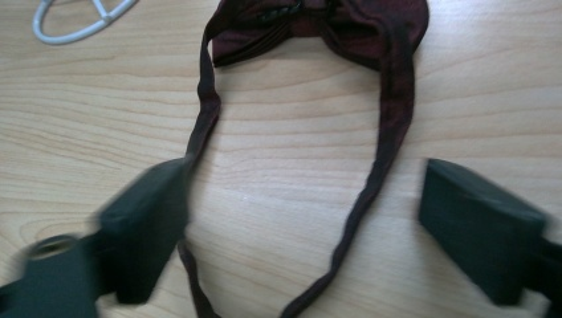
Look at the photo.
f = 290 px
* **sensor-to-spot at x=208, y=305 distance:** 11.5 cm
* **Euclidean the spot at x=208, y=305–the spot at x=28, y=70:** 26.2 cm
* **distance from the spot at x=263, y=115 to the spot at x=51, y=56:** 22.0 cm
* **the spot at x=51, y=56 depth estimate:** 24.5 cm
